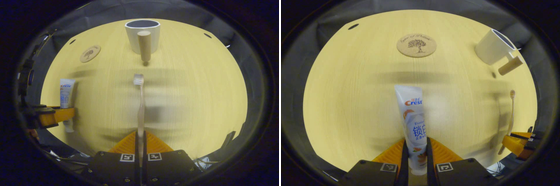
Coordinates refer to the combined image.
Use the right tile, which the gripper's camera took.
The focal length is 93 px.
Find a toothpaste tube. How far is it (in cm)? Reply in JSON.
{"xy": [412, 118], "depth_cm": 10.4}
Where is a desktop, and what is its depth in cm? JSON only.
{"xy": [353, 107], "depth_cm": 14.8}
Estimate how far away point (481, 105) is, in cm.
16.3
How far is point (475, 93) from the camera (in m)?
0.17
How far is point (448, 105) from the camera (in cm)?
16.0
